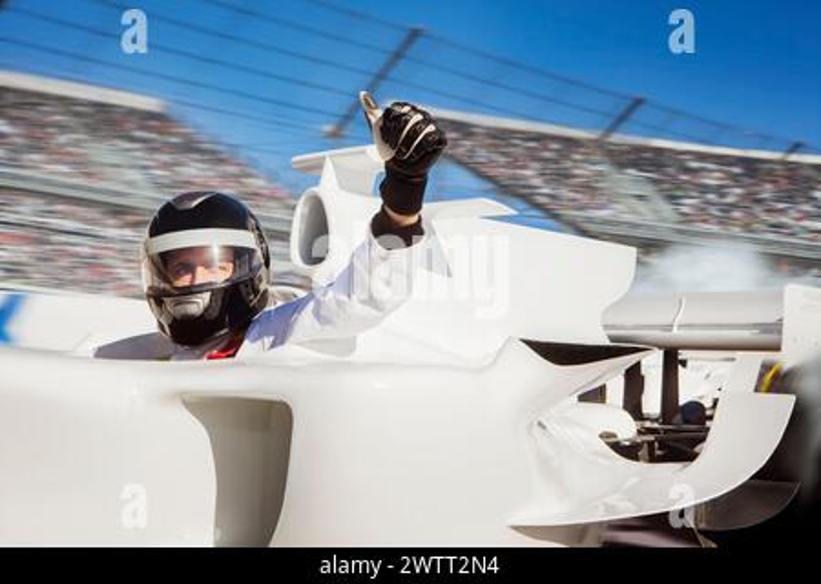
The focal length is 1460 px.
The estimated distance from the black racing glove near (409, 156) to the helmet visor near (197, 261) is 0.6 metres.
